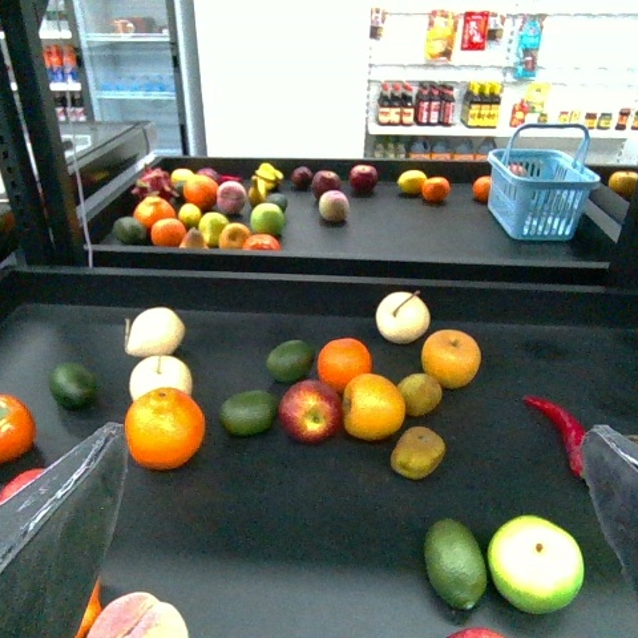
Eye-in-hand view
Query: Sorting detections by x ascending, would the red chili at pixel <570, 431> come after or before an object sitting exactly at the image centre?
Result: After.
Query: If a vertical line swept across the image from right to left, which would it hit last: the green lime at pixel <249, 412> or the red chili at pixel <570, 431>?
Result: The green lime.
